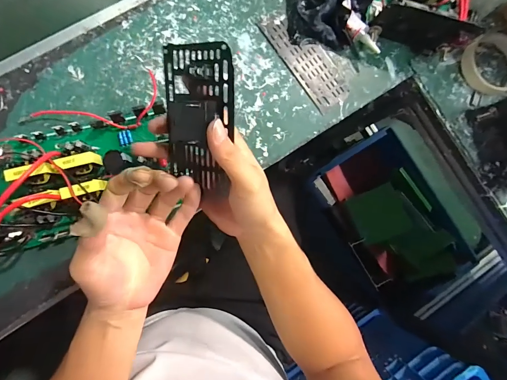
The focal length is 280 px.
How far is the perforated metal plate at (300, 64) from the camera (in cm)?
39.3
